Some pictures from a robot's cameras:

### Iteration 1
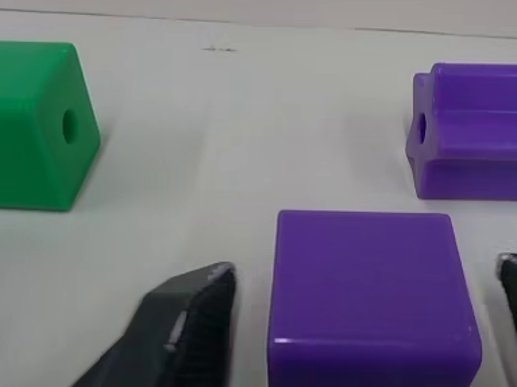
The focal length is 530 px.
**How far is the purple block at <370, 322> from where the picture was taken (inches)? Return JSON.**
{"answer_in": 2.9}

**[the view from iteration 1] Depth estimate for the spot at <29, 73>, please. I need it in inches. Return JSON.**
{"answer_in": 5.0}

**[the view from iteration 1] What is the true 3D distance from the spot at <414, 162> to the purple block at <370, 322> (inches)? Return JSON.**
{"answer_in": 3.0}


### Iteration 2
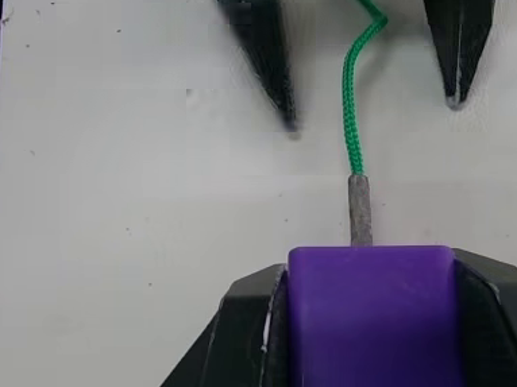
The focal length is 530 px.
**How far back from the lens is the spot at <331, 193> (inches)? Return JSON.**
{"answer_in": 4.8}

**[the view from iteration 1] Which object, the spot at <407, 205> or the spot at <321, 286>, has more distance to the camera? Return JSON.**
{"answer": "spot at <407, 205>"}


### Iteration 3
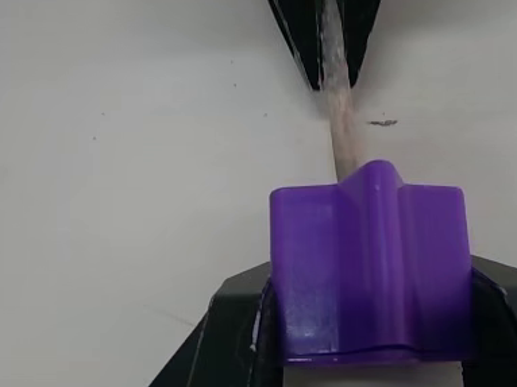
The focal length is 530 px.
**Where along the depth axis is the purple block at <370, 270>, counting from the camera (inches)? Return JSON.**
{"answer_in": 2.9}

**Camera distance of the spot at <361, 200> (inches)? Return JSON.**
{"answer_in": 3.1}

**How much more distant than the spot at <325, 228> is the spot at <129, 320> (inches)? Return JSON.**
{"answer_in": 0.9}

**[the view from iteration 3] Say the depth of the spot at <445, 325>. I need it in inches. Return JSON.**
{"answer_in": 2.9}

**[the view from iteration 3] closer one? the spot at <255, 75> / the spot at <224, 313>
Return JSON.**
{"answer": "spot at <224, 313>"}

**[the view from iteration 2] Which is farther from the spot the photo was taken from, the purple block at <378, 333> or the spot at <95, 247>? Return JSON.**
{"answer": "spot at <95, 247>"}

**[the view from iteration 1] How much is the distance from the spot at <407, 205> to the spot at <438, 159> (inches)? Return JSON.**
{"answer_in": 0.6}

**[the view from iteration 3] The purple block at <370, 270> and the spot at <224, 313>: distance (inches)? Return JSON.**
{"answer_in": 0.8}

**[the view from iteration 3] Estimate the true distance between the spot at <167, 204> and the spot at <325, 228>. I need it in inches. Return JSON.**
{"answer_in": 1.7}

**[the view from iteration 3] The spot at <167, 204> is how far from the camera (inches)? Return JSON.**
{"answer_in": 4.5}

